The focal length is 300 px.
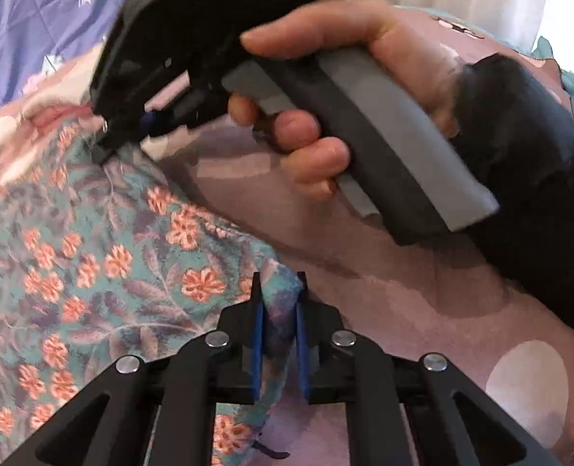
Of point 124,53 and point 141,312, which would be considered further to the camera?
point 141,312

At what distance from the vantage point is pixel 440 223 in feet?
0.298

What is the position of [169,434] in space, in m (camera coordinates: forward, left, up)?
(0.047, 0.023, -0.042)

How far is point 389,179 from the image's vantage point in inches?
3.76

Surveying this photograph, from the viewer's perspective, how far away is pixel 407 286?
144mm

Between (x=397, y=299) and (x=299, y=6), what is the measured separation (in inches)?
5.47

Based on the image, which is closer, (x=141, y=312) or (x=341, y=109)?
(x=341, y=109)

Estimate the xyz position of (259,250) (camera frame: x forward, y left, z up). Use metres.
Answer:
(0.132, 0.012, -0.008)

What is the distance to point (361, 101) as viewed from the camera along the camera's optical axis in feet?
0.307

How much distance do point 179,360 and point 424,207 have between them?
8.8 cm

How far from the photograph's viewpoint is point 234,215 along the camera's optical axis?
0.168 meters

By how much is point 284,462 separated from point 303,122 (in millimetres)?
145

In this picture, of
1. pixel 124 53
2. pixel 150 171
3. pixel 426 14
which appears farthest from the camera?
pixel 426 14

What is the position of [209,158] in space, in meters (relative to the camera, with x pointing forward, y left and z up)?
(0.193, 0.053, 0.050)

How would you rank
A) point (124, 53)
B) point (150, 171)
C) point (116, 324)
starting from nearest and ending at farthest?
point (124, 53) < point (116, 324) < point (150, 171)

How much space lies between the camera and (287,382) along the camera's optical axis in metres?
0.128

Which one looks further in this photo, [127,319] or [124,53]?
[127,319]

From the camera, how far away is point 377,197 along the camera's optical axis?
102 mm

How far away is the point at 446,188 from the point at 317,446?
11.9 centimetres

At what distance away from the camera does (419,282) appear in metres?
0.145

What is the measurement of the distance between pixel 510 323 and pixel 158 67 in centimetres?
21.7

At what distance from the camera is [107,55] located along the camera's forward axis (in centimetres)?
9.1

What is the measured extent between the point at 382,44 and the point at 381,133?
0.112ft
